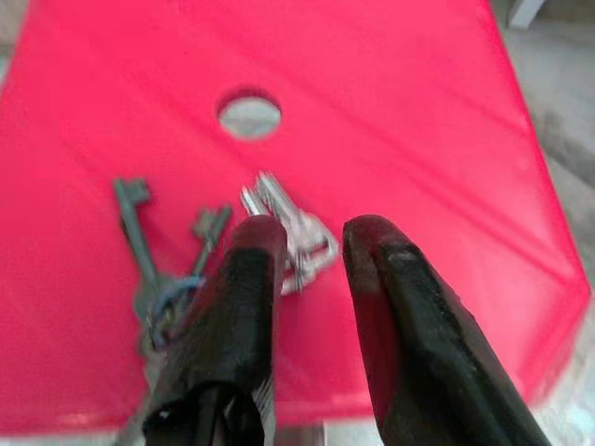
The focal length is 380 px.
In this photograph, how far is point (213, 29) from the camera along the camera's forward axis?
19.6 cm

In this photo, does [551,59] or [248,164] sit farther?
[551,59]

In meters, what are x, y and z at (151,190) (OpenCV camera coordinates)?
(-0.061, -0.012, 0.160)

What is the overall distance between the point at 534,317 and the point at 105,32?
24.0cm

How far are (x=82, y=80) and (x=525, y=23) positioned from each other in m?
0.96

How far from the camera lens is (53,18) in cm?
20.4

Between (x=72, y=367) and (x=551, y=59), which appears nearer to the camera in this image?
(x=72, y=367)

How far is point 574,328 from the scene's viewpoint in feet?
0.46

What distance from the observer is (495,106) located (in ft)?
0.57

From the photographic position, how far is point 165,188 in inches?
6.33

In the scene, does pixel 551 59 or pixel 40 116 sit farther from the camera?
pixel 551 59

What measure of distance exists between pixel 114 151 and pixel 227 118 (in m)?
0.05

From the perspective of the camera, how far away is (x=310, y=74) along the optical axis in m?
0.18

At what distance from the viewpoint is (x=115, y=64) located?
0.19 metres

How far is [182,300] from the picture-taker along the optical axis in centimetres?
13.0

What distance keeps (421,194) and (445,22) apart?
9.8 cm

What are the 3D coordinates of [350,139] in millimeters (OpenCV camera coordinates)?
(25, -36, 169)

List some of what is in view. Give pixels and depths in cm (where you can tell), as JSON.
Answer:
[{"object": "dark keys", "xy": [146, 258], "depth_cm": 14.1}, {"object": "silver clasp", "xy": [293, 233]}]
